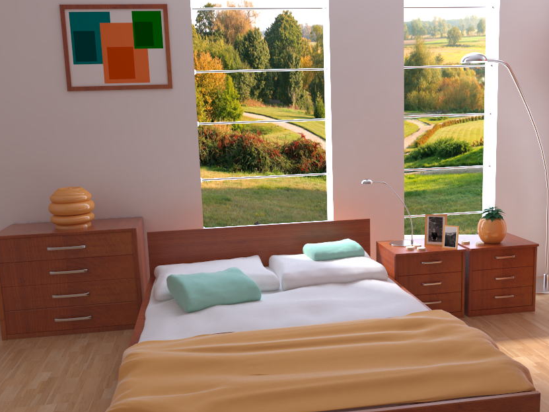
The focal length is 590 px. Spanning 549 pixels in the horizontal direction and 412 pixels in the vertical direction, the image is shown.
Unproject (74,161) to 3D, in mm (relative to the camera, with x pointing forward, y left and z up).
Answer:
(3771, 1274, 281)

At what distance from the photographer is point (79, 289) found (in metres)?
3.49

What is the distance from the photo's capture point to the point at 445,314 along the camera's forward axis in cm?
260

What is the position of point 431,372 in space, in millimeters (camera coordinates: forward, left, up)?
(2032, -549, -584)

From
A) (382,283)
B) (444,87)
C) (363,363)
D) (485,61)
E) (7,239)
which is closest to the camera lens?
(363,363)

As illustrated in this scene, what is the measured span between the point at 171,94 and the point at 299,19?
2.54 meters

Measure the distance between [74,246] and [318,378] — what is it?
1.96m

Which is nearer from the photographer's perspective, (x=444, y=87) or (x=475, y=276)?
(x=475, y=276)

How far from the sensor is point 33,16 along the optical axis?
3622 millimetres

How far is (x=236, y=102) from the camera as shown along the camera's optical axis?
19.4 feet

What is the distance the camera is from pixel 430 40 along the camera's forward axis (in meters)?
5.83

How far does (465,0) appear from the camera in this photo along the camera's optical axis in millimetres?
5722

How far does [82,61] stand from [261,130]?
2.53 meters

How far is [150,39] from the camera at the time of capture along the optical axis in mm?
3721

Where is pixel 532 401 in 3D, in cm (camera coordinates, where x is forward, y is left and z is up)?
(192, -86, -65)

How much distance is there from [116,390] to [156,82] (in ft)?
7.27

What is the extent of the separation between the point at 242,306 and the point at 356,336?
0.71m

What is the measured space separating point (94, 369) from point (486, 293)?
229 centimetres

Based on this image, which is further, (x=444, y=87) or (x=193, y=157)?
(x=444, y=87)

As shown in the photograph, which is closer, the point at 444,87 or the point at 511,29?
the point at 511,29

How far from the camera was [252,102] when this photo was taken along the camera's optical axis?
593cm

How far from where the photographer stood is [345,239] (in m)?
3.82

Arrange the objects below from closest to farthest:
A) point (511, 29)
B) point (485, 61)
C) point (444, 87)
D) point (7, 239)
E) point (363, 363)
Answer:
point (363, 363), point (7, 239), point (485, 61), point (511, 29), point (444, 87)
